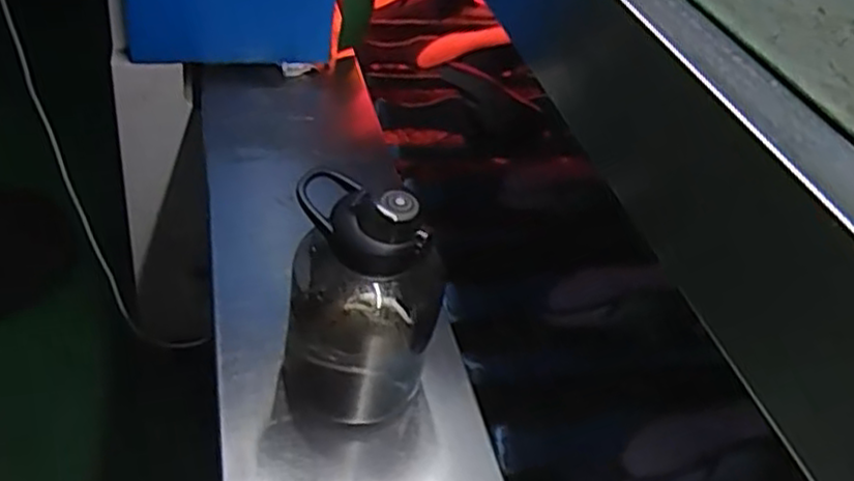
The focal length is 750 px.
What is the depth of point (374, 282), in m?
0.580
